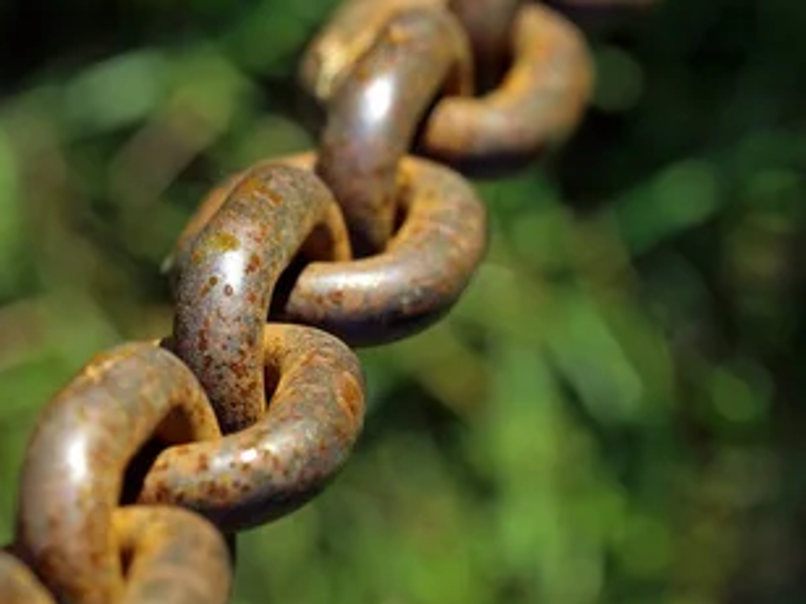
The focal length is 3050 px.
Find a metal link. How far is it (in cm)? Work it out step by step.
Location: (391, 273)
Opposite edges: (184, 244), (485, 239)
Span in the image = sqrt((485 - 184)**2 + (244 - 239)**2) = 301 px
Physical span ~ 4.2 cm
Depth = focal length * physical span / span in the image = 3050 * 4.2 / 301 = 42.6 cm
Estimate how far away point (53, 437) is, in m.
0.379
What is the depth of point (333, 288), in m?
0.419
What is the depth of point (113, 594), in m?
0.378
